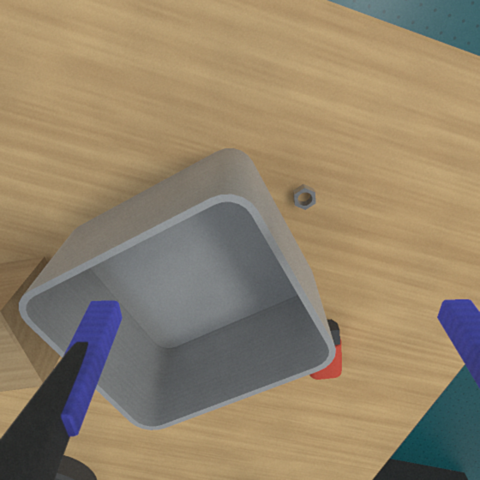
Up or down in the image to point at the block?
down
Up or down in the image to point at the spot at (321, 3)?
up
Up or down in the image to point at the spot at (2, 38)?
up
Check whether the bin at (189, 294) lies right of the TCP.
nope
